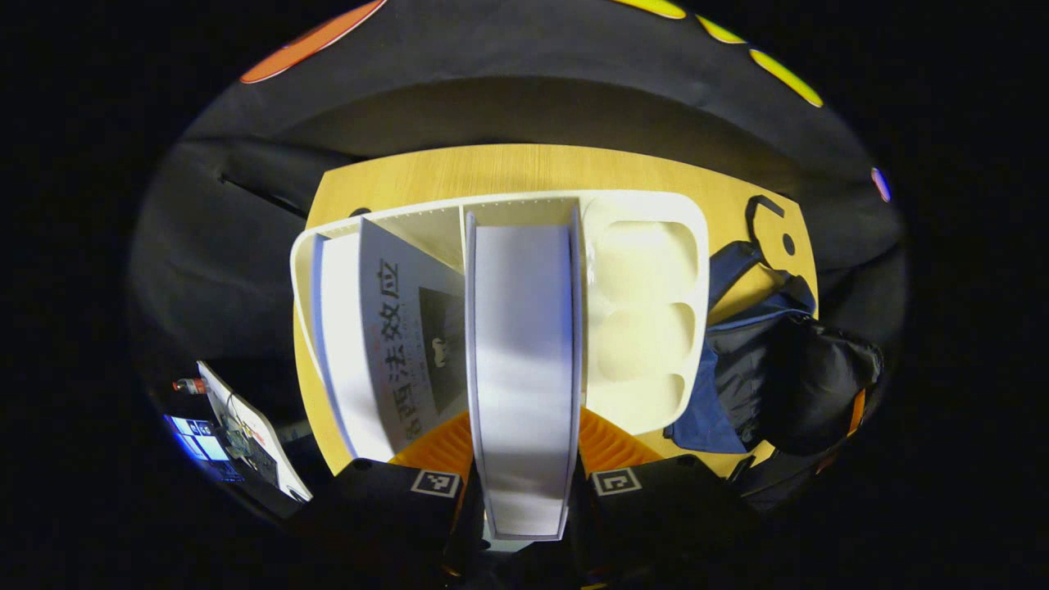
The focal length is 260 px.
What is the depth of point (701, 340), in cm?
17.6
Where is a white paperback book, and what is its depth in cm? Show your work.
Position in the image: (522, 256)
Edge pixels: (468, 376), (580, 375)
Size in the image = √((580 − 468)² + (376 − 375)²) = 112 px
Real size ≈ 4.2 cm
Depth = focal length × real size ÷ size in the image = 260 × 4.2 ÷ 112 = 9.8 cm
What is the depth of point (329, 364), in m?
0.097
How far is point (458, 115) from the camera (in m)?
0.279
